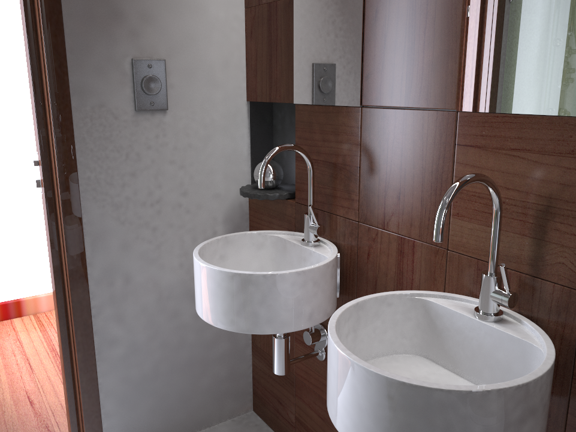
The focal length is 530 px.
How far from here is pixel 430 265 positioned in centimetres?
129

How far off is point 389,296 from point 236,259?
0.65 meters

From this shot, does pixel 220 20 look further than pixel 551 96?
Yes

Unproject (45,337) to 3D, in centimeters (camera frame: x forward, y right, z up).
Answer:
(288, -131, -66)

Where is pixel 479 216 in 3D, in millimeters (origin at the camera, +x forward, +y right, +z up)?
(1152, 416, -1)

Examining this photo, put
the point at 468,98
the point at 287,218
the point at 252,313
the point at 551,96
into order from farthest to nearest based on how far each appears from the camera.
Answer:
the point at 287,218
the point at 252,313
the point at 468,98
the point at 551,96

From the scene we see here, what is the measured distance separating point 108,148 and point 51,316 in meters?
1.86

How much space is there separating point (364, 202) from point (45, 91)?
3.28 feet

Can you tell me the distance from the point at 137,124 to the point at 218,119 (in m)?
0.29

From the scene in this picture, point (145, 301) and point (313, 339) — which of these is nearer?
point (313, 339)

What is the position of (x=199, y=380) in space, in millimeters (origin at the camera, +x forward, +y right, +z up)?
(2057, -340, -637)

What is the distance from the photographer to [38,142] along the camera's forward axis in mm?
1655

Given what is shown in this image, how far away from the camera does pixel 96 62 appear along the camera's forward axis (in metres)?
1.62

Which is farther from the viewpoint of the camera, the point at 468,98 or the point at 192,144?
the point at 192,144

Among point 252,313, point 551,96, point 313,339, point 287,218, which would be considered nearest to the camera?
point 551,96

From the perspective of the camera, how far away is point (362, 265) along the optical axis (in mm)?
1504

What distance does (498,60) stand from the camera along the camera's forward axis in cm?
106

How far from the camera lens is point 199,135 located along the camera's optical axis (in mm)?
1854

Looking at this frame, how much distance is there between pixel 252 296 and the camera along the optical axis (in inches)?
53.2

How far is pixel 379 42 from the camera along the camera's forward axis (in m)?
1.33

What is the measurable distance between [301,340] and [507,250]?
35.7 inches

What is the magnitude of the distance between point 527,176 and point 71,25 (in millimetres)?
1316

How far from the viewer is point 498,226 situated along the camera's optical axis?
3.46 feet
